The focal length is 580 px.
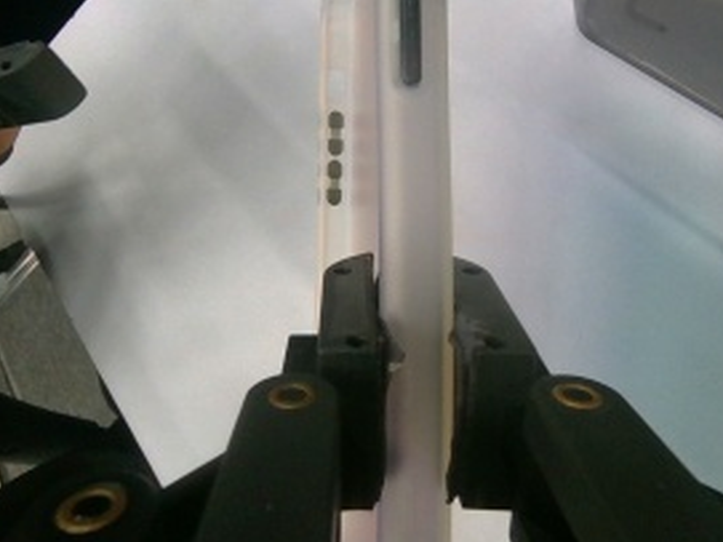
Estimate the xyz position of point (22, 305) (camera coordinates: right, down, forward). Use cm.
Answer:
(-91.2, 9.3, 151.7)

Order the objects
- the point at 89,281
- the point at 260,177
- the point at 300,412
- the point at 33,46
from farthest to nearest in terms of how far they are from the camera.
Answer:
the point at 89,281 > the point at 260,177 > the point at 33,46 > the point at 300,412

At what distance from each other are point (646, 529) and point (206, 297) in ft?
0.940

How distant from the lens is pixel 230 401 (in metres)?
0.294

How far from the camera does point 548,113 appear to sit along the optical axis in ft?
0.867

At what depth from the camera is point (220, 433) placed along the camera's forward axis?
293 millimetres

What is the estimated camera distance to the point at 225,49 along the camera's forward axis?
1.175 ft

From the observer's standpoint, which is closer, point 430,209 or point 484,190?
point 430,209

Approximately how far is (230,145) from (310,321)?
0.122 metres

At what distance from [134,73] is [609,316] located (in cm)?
33.2

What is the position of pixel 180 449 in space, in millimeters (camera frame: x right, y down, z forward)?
(-95, 94, 299)

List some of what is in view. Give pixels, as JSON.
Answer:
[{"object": "case", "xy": [406, 156]}]

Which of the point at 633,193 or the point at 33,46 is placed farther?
the point at 633,193

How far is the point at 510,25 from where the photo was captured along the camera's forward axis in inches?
11.13

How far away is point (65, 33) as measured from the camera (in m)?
0.432

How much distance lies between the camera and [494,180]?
266 millimetres

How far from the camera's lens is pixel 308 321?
0.941 ft

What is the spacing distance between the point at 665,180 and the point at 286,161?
0.183 m
